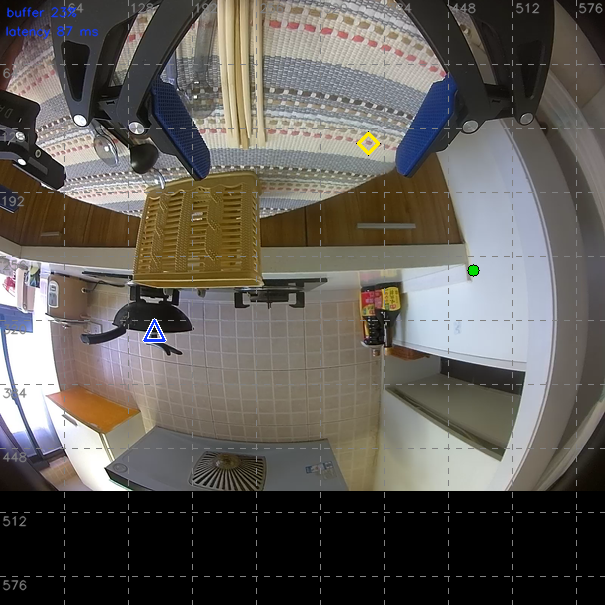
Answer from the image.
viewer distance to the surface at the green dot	45 centimetres
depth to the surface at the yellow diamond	25 centimetres
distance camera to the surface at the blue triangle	55 centimetres
